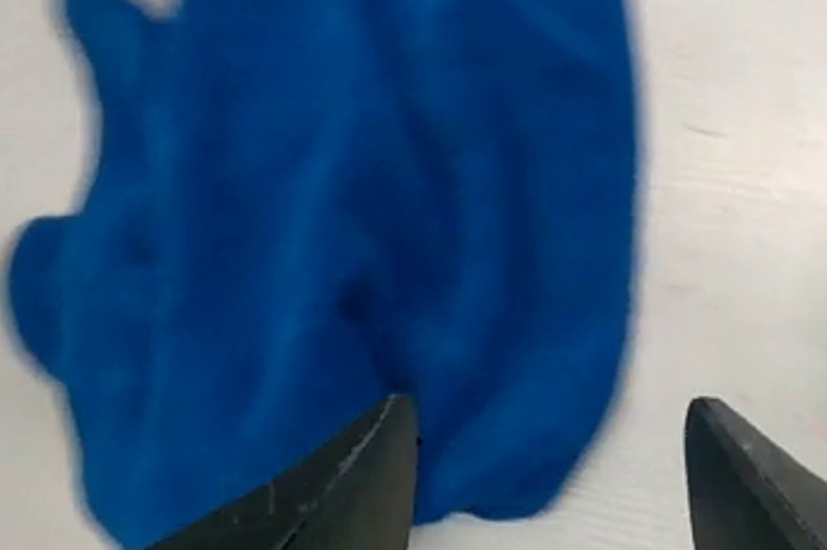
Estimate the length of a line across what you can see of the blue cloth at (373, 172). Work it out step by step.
Actual size: about 21.5 cm
Endpoints: (84, 195), (636, 153)
Apparent size = sqrt((636 - 84)^2 + (195 - 153)^2) = 554 px
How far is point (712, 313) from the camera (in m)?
0.339
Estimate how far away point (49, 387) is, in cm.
38.5
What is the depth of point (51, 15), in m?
0.381
